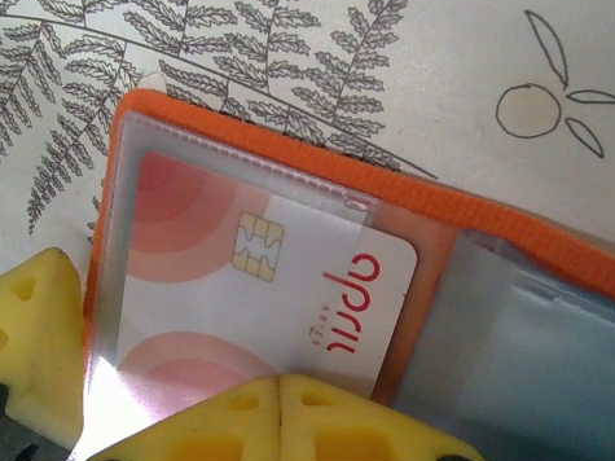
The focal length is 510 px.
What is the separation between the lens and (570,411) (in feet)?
0.25

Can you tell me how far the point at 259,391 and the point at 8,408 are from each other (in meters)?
0.04

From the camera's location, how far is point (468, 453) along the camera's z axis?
0.07 metres

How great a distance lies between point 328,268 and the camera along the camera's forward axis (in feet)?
0.29

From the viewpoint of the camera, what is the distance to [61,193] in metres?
0.12

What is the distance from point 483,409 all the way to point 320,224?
0.04m

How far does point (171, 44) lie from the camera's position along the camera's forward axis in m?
0.09

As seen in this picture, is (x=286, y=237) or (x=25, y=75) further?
(x=25, y=75)

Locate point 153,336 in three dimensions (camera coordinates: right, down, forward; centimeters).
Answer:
(-3.4, 2.3, 11.1)

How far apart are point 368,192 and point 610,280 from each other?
0.119 feet

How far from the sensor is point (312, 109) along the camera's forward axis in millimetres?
87

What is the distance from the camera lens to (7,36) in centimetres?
11.0

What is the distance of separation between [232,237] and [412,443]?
0.153ft

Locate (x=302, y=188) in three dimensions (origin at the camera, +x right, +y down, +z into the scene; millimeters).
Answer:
(-1, -7, 87)

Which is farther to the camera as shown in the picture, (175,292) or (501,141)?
(175,292)

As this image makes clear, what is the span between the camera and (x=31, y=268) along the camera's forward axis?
0.10m

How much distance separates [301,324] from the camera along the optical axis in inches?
3.69

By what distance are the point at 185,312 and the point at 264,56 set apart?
0.176 feet

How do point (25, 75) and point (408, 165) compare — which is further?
point (25, 75)

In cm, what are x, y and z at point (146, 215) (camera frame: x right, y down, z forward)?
(-3.3, -0.3, 10.2)

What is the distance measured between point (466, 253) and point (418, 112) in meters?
0.02
